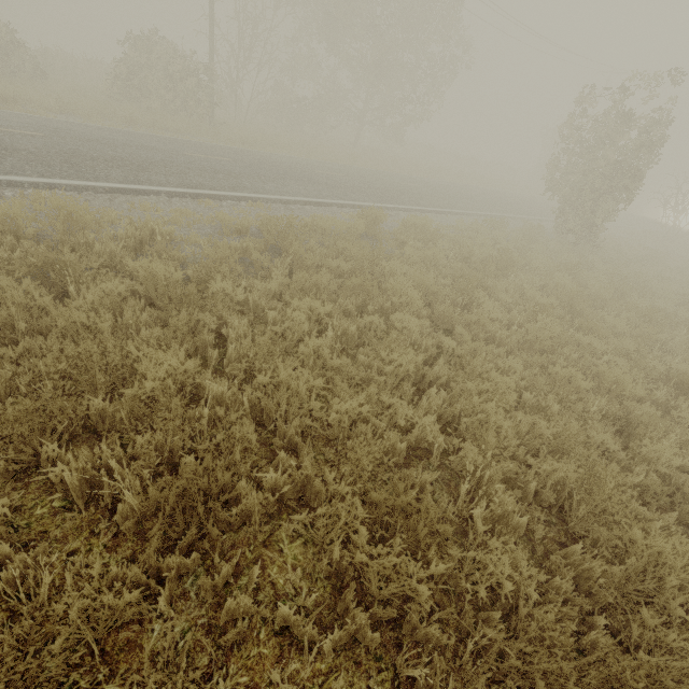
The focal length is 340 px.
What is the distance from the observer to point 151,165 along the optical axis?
905 cm

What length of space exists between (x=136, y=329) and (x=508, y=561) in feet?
14.2

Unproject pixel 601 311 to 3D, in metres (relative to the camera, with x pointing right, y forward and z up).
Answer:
(6.39, 8.57, 0.82)

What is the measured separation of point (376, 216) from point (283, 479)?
8.10 metres

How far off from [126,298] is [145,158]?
23.9 ft

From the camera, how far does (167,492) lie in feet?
6.86

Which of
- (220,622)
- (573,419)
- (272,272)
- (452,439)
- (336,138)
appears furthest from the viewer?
(336,138)

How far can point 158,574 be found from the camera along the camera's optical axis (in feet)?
7.44

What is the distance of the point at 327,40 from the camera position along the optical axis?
21453 mm

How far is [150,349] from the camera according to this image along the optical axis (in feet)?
10.3

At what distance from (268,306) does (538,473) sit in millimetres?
4023

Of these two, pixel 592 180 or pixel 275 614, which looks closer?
pixel 275 614

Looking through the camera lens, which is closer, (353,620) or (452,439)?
(353,620)

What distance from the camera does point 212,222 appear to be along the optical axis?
24.0ft

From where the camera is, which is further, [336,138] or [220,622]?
[336,138]

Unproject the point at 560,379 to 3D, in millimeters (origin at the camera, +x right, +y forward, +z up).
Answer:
(3079, 4914, -499)

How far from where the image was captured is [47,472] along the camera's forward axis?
2.62 meters

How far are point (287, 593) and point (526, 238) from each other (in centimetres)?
1411

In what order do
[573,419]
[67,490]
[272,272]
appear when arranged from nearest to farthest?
[67,490]
[573,419]
[272,272]

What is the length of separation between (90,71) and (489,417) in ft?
112

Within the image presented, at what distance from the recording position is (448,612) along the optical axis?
2.39 m

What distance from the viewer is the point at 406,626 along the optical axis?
7.70 feet
